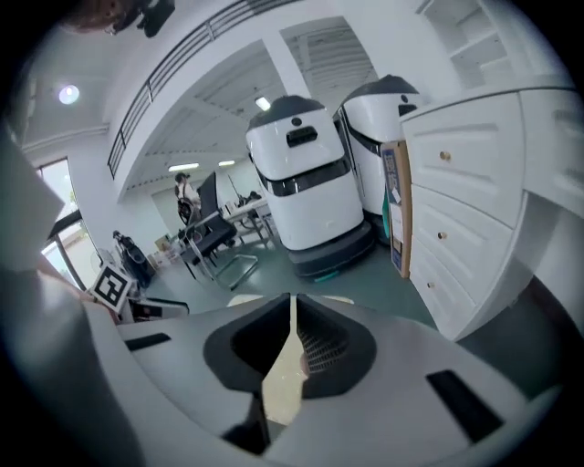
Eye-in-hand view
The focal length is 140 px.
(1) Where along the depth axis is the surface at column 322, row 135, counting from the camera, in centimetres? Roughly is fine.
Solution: 65 cm
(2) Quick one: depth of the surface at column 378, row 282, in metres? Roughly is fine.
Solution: 0.70 m
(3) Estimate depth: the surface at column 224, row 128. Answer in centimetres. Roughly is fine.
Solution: 311 cm
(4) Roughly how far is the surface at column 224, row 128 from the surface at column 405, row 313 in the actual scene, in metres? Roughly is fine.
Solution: 4.84 m
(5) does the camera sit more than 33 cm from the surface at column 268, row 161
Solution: Yes
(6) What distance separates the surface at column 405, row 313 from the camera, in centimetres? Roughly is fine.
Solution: 48 cm
